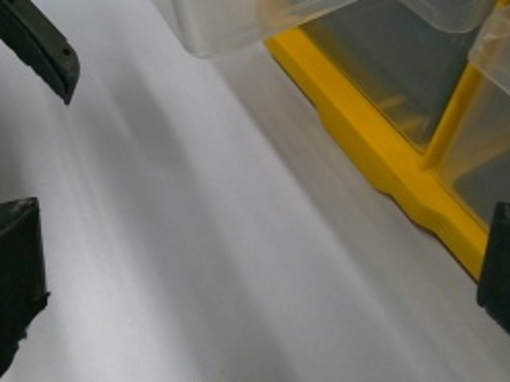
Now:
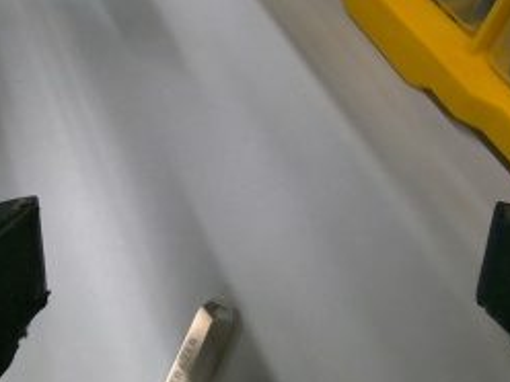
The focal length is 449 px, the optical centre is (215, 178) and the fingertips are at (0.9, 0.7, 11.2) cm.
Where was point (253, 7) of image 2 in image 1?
[245, 120]
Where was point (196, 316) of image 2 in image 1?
out of view
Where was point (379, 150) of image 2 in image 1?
[351, 249]
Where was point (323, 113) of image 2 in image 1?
[304, 215]
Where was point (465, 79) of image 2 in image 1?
[417, 191]
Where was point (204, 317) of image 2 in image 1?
out of view
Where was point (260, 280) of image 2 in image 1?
[251, 364]
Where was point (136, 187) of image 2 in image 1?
[144, 280]
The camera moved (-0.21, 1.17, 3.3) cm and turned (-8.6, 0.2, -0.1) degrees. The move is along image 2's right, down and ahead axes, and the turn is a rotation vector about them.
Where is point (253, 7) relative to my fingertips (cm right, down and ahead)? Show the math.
In image 1: (245, 120)
Lens distortion: small
With the camera's turn undone = (245, 120) rotated by (8.6, -0.2, 0.1) degrees = (245, 50)
Disparity in y = 50 - 7 = 43 px
Pixels from centre = 50 - 178 = -128 px
Depth = (focal length * move down - pixels from centre * move ahead) / disparity = (449 * 1.17 - (-128) * 3.3) / 43 = (525.33 - (-422.4)) / 43 = 947.73 / 43 = 22.0 cm
Right of the camera = (x - centre x) * depth / focal length = (253 - 215) * 22.0 / 449 = 1.9 cm
Down from the camera = (y - centre y) * depth / focal length = (7 - 178) * 22.0 / 449 = -8.4 cm
From the fingertips = (right, down, depth) - fingertips = (1.9, -8.4, 22.0) - (0.9, 0.7, 11.2) = (1.0, -9.1, 10.8) cm
Between the fingers? no
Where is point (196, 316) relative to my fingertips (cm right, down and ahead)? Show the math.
In image 1: out of view, so can't triangulate
Depth: about 14.6 cm
Right of the camera = (x - centre x) * depth / focal length = (196 - 215) * 14.6 / 449 = -0.6 cm
Down from the camera = (y - centre y) * depth / focal length = (316 - 178) * 14.6 / 449 = 4.5 cm
From the fingertips = (right, down, depth) - fingertips = (-0.6, 4.5, 14.6) - (0.9, 0.7, 11.2) = (-1.5, 3.8, 3.4) cm
Between the fingers? no
